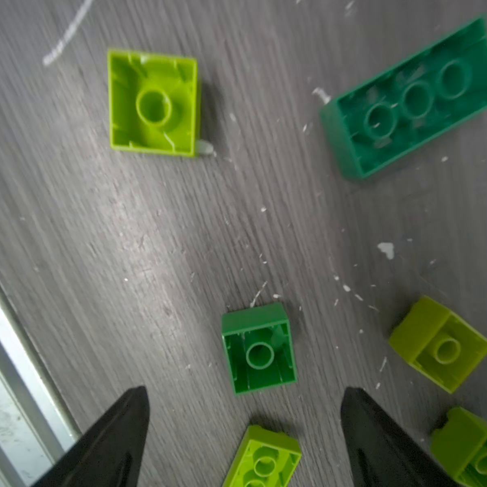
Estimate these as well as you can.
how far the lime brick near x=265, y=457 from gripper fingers approximately 0.084 m
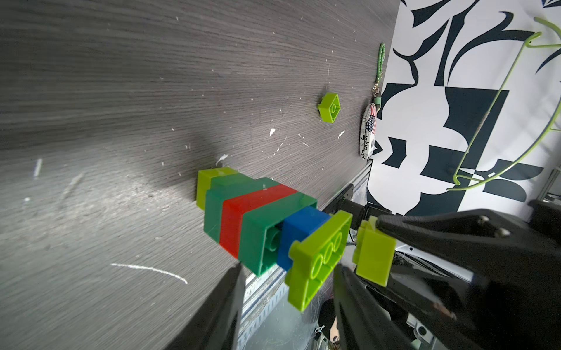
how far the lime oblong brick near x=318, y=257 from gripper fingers approximately 0.019 m
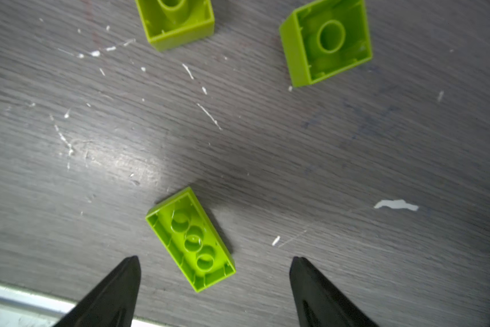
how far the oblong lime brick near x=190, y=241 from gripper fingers approximately 0.040 m
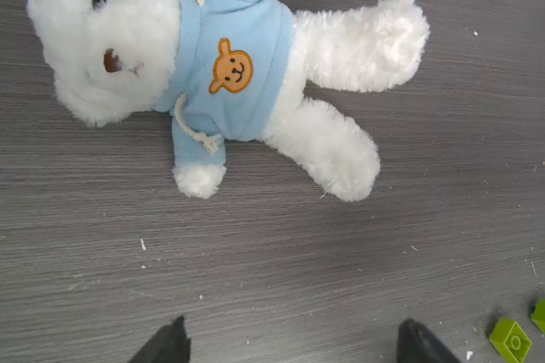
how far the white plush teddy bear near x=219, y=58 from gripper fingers approximately 0.198 m
